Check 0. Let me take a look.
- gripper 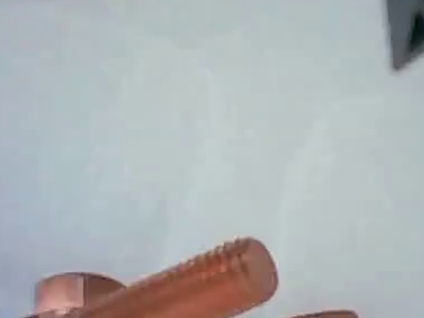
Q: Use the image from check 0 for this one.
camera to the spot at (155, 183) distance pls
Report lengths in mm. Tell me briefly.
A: Approximately 203 millimetres.
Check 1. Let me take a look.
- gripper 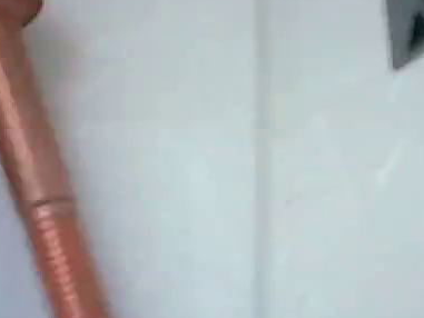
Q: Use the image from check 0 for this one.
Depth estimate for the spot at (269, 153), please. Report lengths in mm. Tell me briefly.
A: 200 millimetres, roughly.
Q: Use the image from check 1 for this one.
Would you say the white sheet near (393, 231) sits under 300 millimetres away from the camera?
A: Yes.
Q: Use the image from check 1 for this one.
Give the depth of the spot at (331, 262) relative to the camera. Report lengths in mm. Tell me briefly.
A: Looks like 197 millimetres.
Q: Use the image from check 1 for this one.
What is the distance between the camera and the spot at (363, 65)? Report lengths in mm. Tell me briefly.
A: Depth: 179 millimetres.
